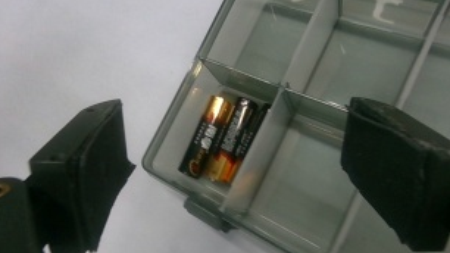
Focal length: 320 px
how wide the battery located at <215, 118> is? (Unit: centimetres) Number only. 1.5
